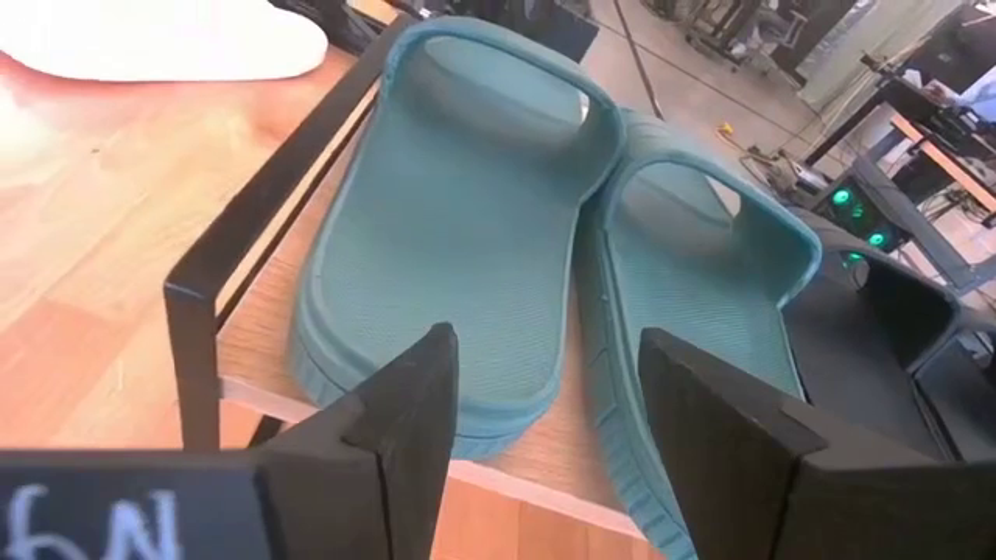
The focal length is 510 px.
* **left or right the green slides near x=469, y=234:** left
* **TCP to the green slides near x=469, y=234 along tool axis:** 8 cm
